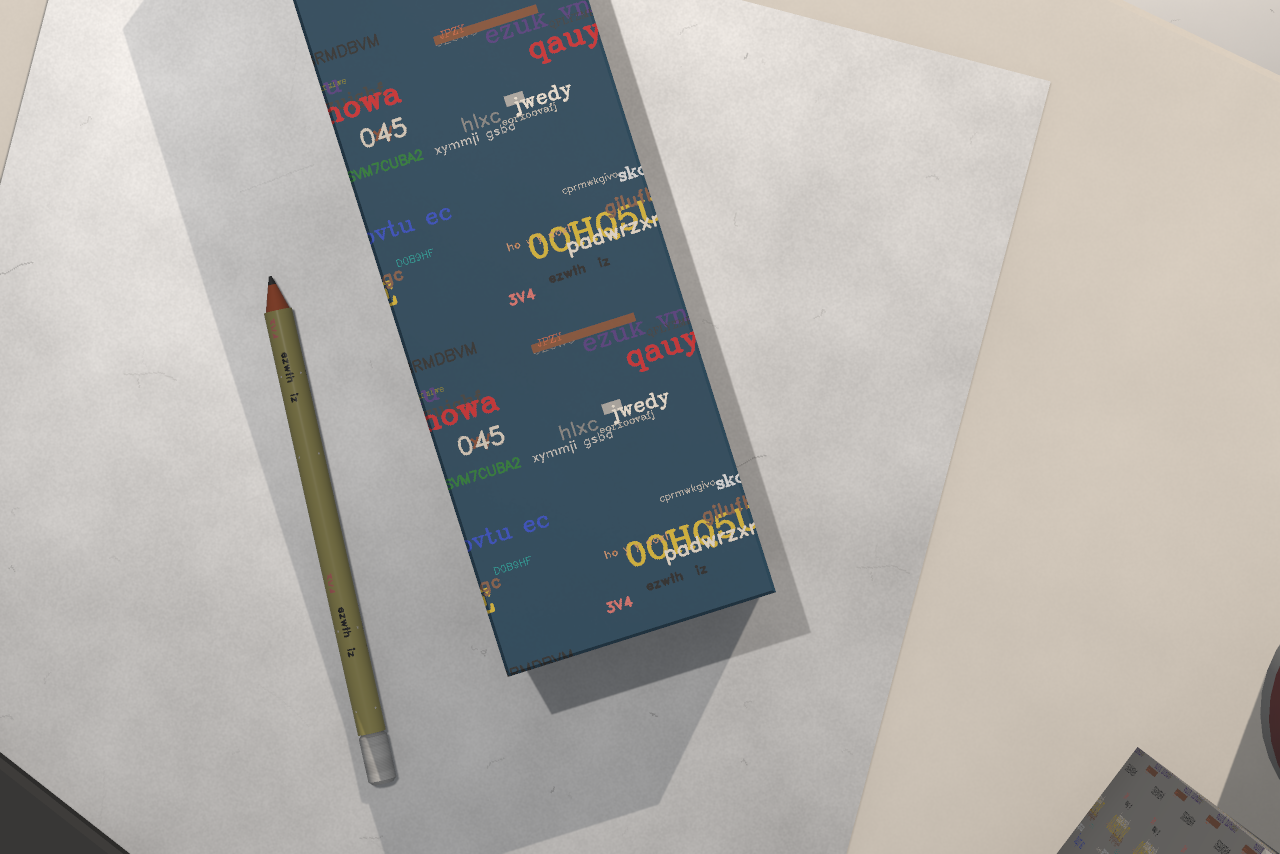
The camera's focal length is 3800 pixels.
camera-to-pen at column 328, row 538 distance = 98 cm
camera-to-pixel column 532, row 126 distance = 92 cm
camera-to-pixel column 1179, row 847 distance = 85 cm
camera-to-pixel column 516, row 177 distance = 92 cm
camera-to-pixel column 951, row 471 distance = 99 cm
